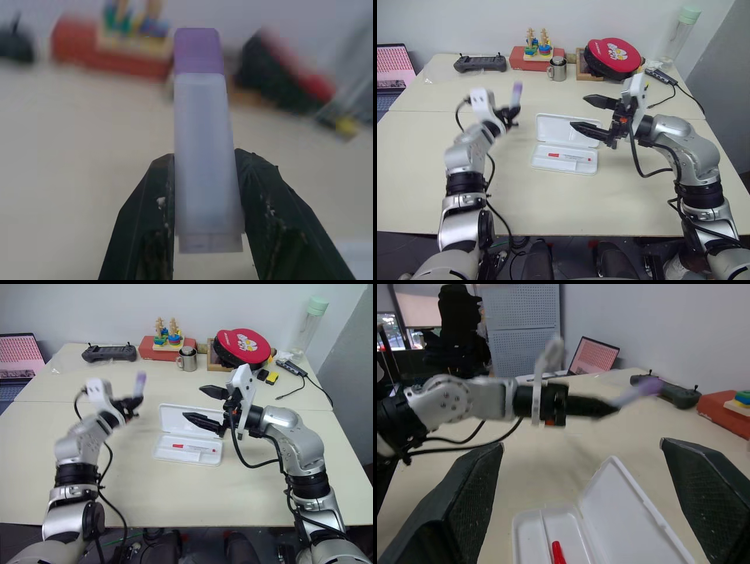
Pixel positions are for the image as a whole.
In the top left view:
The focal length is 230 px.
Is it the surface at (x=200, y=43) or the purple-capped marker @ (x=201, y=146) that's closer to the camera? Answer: That would be the purple-capped marker @ (x=201, y=146).
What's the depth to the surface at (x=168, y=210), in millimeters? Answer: 65 millimeters or so.
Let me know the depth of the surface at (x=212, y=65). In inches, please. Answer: About 4.3 inches from the camera.
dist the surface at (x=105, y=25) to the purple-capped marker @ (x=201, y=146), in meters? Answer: Best guess: 0.384 meters.
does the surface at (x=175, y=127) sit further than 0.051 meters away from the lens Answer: yes
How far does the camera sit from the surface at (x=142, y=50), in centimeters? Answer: That's 37.5 centimeters.
